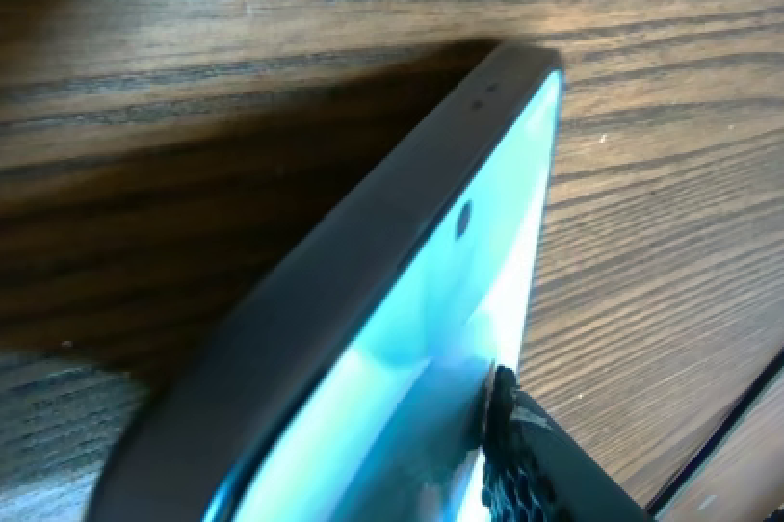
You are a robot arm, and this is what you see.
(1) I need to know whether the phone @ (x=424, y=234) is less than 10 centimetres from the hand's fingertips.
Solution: Yes
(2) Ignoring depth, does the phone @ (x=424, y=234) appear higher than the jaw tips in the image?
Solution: Yes
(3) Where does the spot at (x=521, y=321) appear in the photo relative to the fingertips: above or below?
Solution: Above
